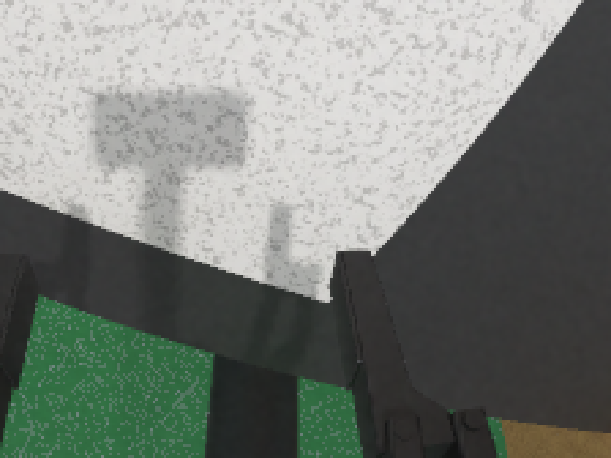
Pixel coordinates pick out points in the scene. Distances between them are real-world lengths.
how far between the spot at <336, 69> and the spot at <137, 104>
Roughly 8.3 centimeters.
Which is the far one, the spot at <473, 227> or the spot at <336, 69>?
The spot at <473, 227>.
I want the one farther from the camera, the spot at <132, 208> or the spot at <137, 104>.
The spot at <132, 208>.
Taking depth into account, what's the distance between the spot at <132, 208> and the spot at <473, 227>?
Roughly 17.1 centimeters.
